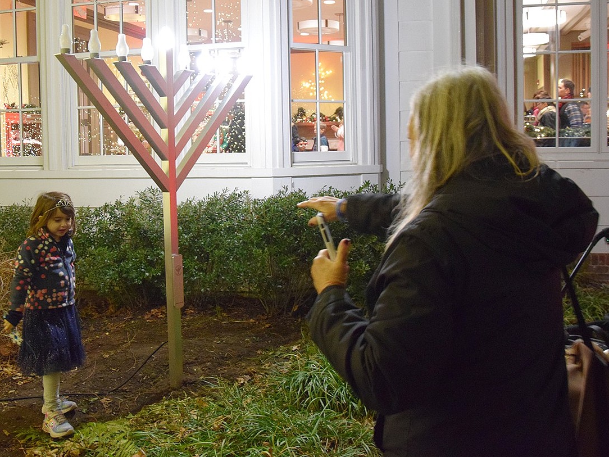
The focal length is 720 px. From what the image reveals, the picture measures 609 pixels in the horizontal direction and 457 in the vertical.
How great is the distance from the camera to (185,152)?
8104 millimetres

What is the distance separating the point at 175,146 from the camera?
16.1ft

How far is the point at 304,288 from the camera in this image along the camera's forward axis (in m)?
6.91

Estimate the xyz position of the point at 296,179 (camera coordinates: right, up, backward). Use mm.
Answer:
(-83, 537, -7863)

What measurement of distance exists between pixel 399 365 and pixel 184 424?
294 cm

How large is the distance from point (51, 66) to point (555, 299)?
8.01m

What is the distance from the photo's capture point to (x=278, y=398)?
4565mm

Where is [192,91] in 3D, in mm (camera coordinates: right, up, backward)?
(-802, 977, -5118)

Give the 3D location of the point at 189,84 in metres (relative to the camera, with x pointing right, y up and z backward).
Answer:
(-1.29, 1.62, -8.00)

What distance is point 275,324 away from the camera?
6.69m

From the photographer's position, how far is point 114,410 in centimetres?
465

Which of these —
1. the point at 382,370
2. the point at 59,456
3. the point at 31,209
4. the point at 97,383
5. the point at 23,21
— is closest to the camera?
the point at 382,370

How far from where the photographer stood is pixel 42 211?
430cm

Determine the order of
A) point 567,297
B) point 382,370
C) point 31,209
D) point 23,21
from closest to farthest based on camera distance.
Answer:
point 382,370 < point 567,297 < point 31,209 < point 23,21

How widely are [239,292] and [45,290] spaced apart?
11.1 feet

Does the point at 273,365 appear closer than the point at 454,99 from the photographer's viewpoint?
No

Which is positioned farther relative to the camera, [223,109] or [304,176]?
[304,176]

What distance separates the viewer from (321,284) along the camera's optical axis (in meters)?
1.82

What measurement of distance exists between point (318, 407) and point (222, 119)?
7.31 feet

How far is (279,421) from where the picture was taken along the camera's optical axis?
405cm

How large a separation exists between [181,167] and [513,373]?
12.0 feet

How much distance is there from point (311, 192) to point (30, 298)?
4.11 metres
